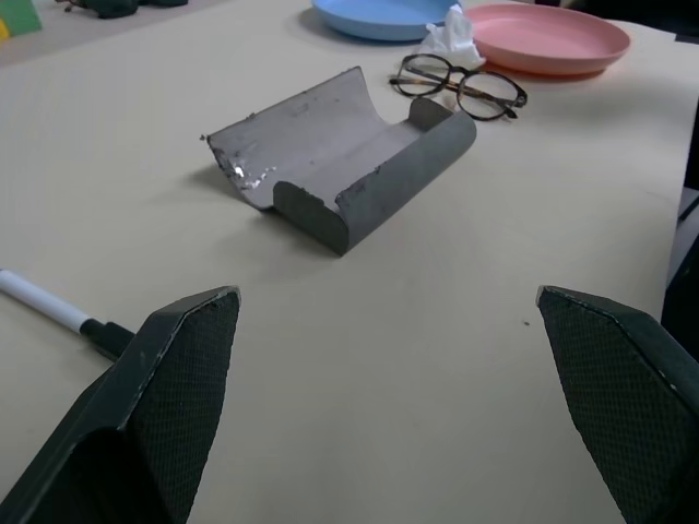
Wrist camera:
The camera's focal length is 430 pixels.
Q: From where this photo was taken, how far away is the spot at (308,22)? (in inches) Leave out the unit.
A: 20.7
Q: Along the viewing direction, how far away is the spot at (308,166)? (in inches) Leave out the unit.
A: 11.4
Q: Looking at this photo, what's the depth of the spot at (631,438)? (in inches) Leave out the unit.
A: 2.7
